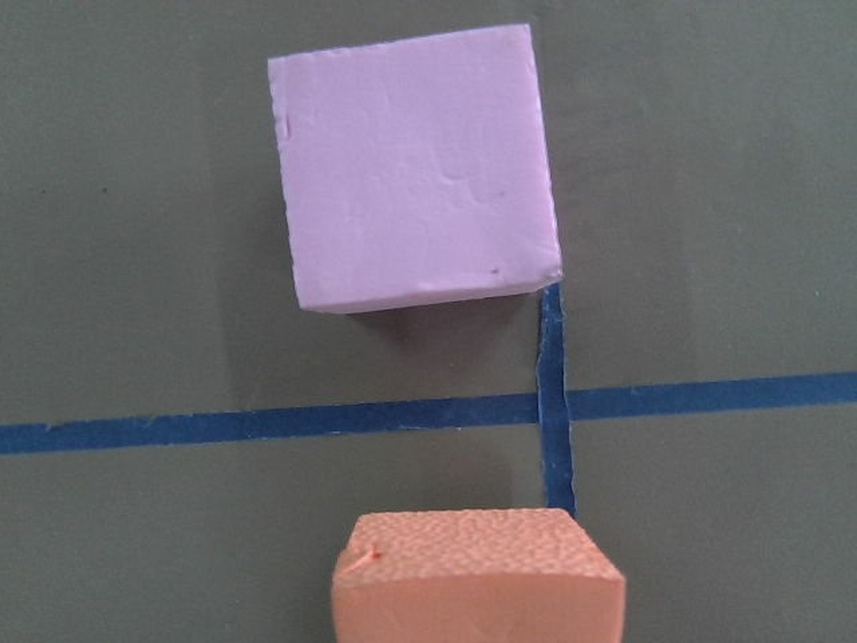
how wide would u say the pink block seen at x=411, y=139 is
~61mm
